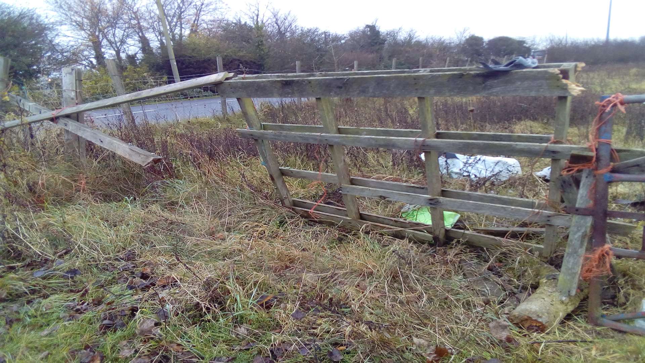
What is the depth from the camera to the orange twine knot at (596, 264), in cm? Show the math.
Edges: (609, 244), (581, 278)
True size across the view ~ 28.9 cm
Size in the image = sqrt((609 - 581)**2 + (278 - 244)**2) = 44 px
Focal length ~ 400 px
Distance = focal length * true size / size in the image = 400 * 28.9 / 44 = 262.7 cm
